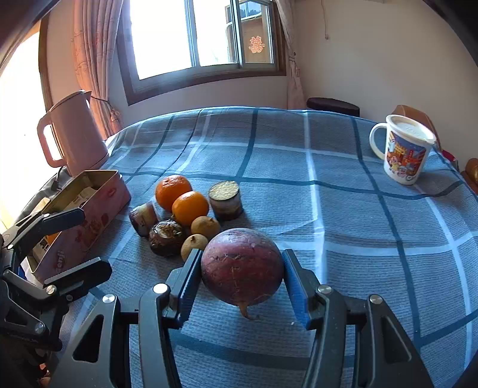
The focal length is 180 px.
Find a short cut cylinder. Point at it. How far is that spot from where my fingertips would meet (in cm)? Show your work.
Where the fingertips would meet: at (242, 256), depth: about 12.9 cm
Short cut cylinder: at (226, 200), depth: about 18.4 cm
Forward = object depth - fingertip depth = 18.4 - 12.9 = 5.5 cm
Right of the fingertips: about -1.6 cm
Down from the fingertips: about -4.2 cm
Total distance = sqrt(forward^2 + right^2 + down^2) = sqrt(5.5^2 + (-1.6)^2 + (-4.2)^2) = 7.1 cm
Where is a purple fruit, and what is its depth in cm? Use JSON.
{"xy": [242, 267], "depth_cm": 9.1}
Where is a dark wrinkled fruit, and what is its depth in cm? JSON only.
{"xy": [167, 237], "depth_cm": 16.1}
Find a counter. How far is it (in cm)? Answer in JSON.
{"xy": [344, 209], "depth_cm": 19.3}
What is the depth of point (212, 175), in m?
0.27
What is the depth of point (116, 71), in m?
0.70
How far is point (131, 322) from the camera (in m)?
0.06
